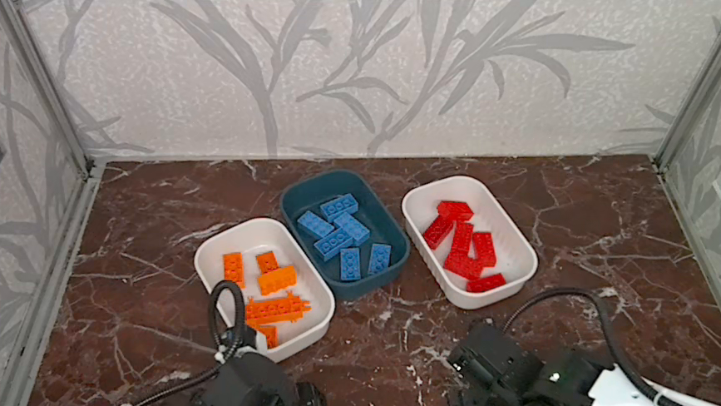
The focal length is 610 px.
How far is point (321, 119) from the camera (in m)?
1.199
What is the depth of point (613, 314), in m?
1.010
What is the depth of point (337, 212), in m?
1.120
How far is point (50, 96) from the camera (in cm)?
110.5
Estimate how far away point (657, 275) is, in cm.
106.2
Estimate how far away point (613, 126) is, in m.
1.222
